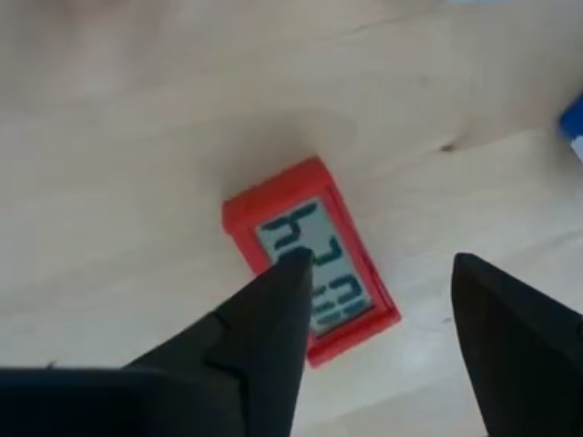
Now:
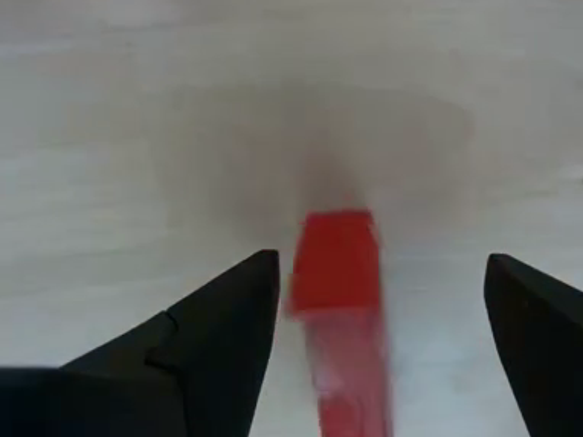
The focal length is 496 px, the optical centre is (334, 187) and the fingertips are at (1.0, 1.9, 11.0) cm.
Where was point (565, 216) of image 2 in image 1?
[435, 176]
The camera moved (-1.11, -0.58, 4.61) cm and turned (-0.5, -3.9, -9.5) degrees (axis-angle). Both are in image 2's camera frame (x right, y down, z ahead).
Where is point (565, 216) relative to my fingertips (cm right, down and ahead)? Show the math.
Same point in image 1: (435, 176)
Lens distortion: small
Without the rotation = (435, 176) rotated by (0.5, 3.9, 9.5) degrees = (471, 191)
Parallax in x = 471 - 565 = -94 px
Pixels from centre = 471 - 334 = 137 px
Depth = (focal length * move right - pixels from centre * move ahead) / parallax = (496 * (-1.11) - 137 * 4.61) / (-94) = (-550.56 - 631.57) / (-94) = -1182.13 / (-94) = 12.6 cm
Right of the camera = (x - centre x) * depth / focal length = (565 - 334) * 12.6 / 496 = 5.9 cm
Down from the camera = (y - centre y) * depth / focal length = (216 - 187) * 12.6 / 496 = 0.7 cm
Offset = (right, down, depth) - fingertips = (5.9, 0.7, 12.6) - (1.0, 1.9, 11.0) = (4.9, -1.2, 1.6) cm
If I closed now, would that point be between the fingertips? no
